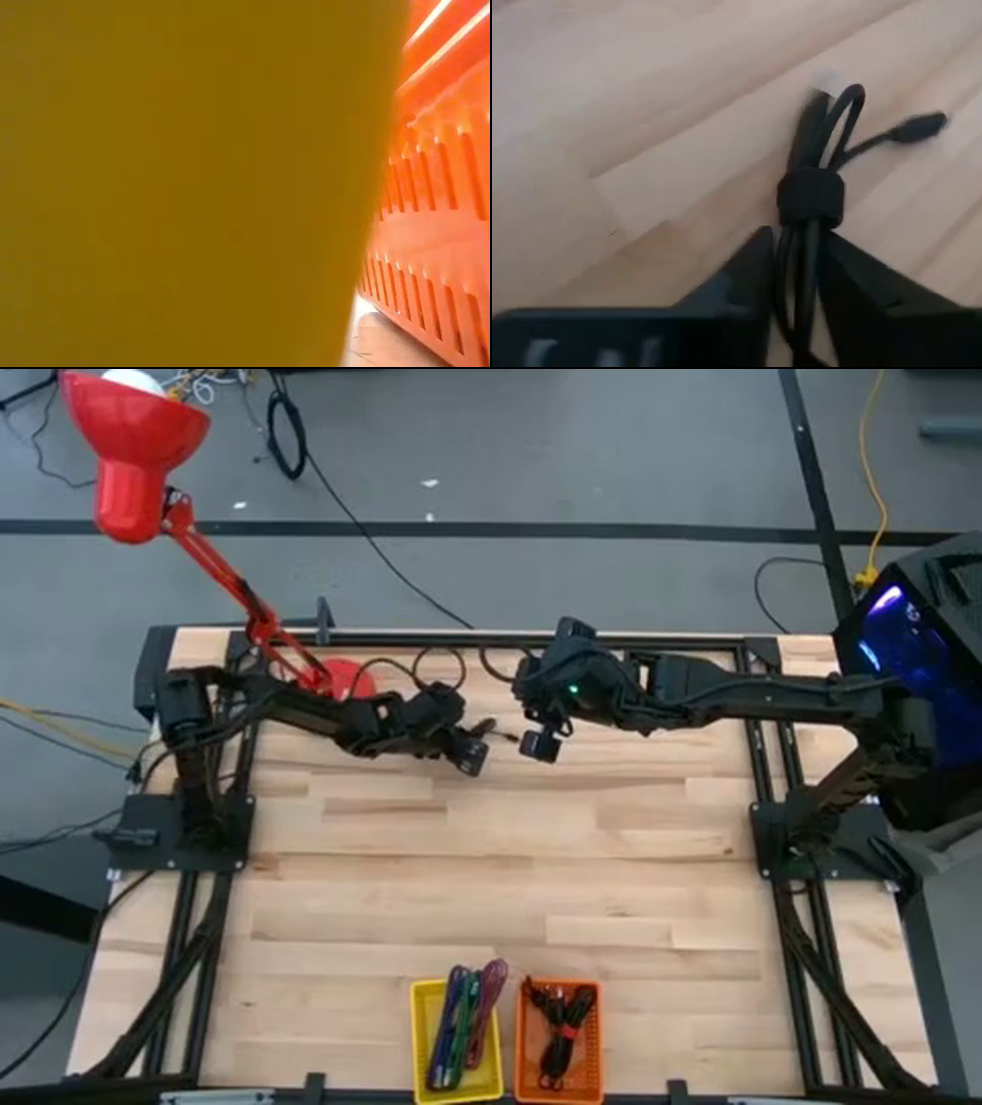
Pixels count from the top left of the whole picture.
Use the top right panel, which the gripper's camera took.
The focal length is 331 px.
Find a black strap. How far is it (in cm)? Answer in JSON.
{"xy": [811, 197], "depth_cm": 8.2}
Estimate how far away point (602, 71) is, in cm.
8.5
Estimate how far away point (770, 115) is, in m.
0.093
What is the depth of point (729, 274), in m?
0.071
